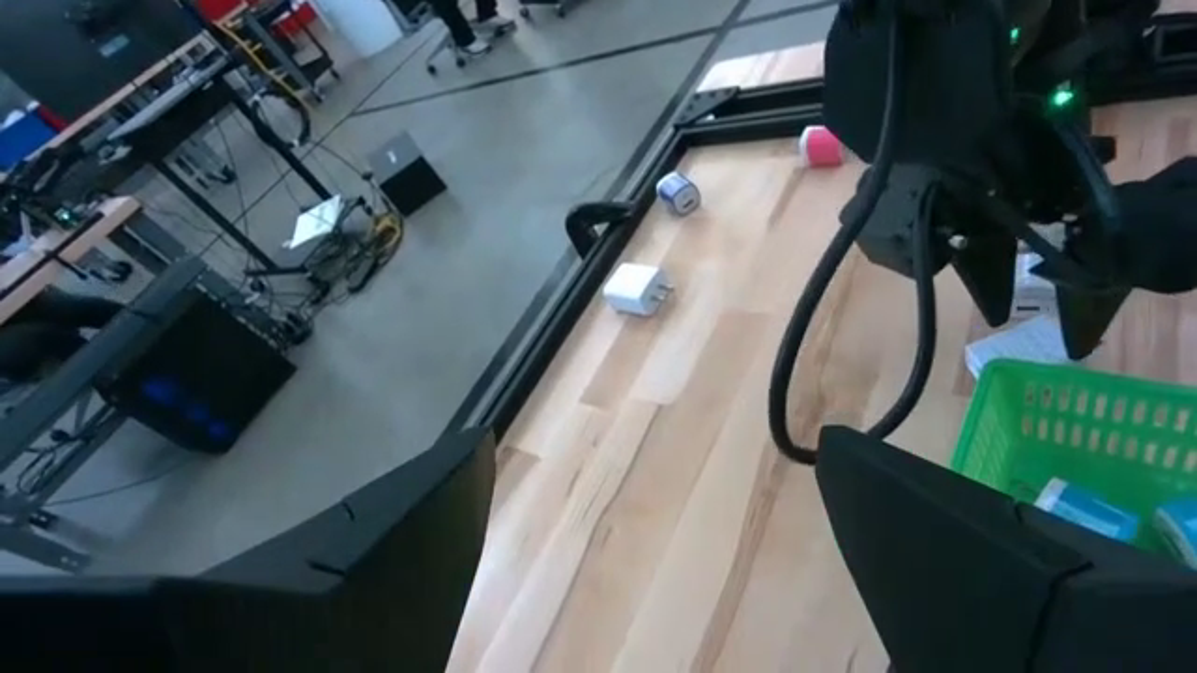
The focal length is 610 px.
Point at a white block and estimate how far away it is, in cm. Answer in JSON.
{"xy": [638, 288], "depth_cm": 52.0}
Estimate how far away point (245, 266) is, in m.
3.303
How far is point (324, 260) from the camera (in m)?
3.182
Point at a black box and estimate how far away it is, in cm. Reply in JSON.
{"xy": [408, 180], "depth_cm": 318.8}
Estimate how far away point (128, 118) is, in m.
2.757
